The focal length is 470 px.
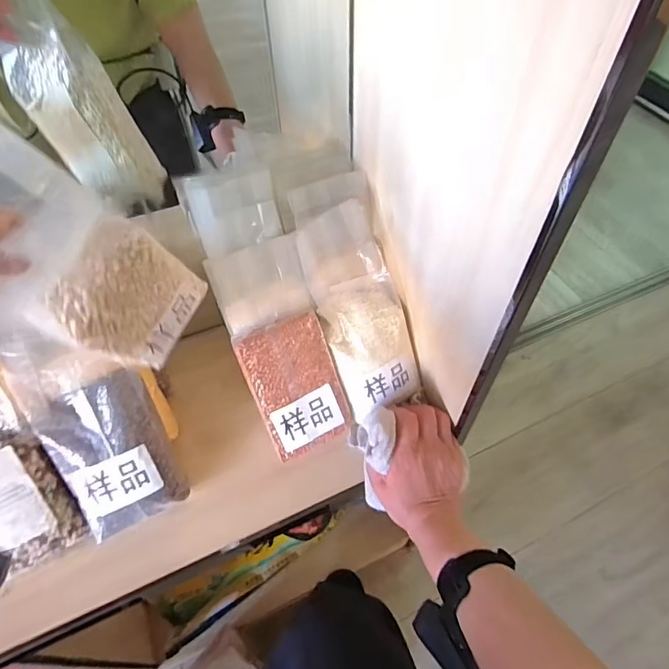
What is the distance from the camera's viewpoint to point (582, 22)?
0.205 meters

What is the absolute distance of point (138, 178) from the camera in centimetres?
53.9

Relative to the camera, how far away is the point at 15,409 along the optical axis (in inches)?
17.46

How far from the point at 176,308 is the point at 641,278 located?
1.527 meters

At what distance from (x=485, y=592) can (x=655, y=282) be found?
143.4 centimetres

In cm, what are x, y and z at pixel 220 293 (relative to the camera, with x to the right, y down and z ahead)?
(-12.3, -4.5, 51.4)

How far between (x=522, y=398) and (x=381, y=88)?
1.061 m

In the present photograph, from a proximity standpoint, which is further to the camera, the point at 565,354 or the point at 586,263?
the point at 586,263

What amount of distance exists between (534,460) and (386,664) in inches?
35.44

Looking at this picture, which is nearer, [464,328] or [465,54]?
[465,54]

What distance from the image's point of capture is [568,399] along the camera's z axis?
4.007 feet

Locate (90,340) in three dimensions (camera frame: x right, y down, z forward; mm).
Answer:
(-168, 4, 335)

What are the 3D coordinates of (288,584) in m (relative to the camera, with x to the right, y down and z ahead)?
(-0.080, 0.445, 0.871)

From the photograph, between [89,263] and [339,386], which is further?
[339,386]

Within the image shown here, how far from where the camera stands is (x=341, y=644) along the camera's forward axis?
45.2 cm

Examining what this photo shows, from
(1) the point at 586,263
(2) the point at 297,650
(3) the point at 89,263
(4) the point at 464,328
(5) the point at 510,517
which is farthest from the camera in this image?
(1) the point at 586,263

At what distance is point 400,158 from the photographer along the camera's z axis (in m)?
0.423

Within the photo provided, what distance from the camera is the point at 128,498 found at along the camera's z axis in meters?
0.473

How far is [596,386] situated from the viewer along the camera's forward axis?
3.939 feet

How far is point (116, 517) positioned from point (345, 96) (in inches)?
18.96

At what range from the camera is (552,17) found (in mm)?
220

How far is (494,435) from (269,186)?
39.25 inches

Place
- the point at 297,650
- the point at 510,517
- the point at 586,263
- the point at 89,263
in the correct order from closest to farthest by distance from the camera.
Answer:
1. the point at 89,263
2. the point at 297,650
3. the point at 510,517
4. the point at 586,263
